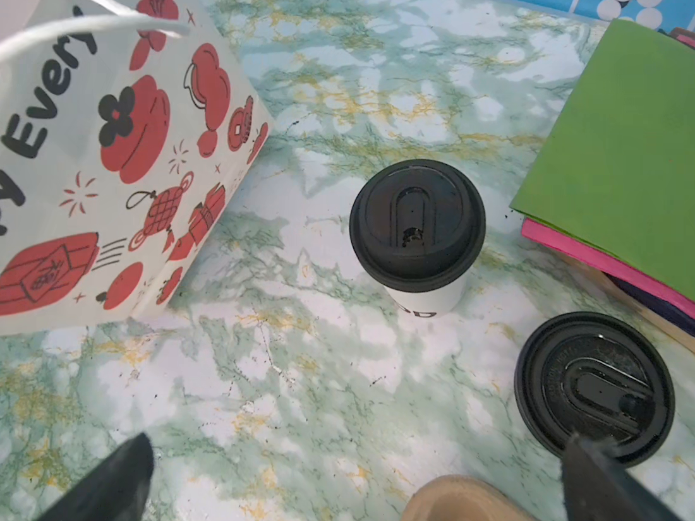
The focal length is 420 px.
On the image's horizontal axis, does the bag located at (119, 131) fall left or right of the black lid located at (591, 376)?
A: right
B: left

B

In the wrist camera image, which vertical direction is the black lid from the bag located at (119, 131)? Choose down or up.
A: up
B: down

B

